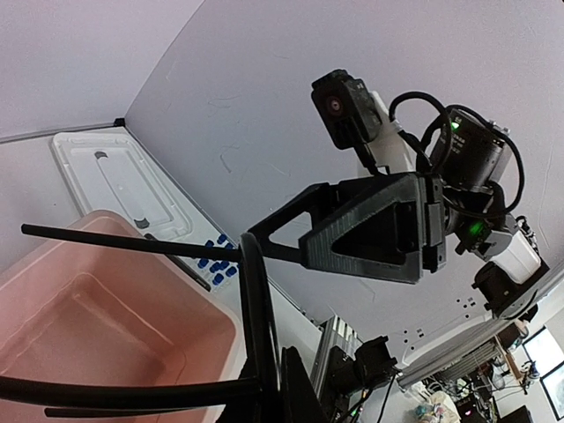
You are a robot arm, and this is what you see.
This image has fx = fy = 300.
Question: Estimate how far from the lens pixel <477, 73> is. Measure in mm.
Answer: 462 millimetres

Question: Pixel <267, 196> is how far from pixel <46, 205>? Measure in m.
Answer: 0.444 metres

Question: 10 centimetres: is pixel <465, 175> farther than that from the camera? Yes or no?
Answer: yes

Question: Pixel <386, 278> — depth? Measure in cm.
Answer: 15.4 centimetres

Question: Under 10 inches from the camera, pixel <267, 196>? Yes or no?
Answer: no

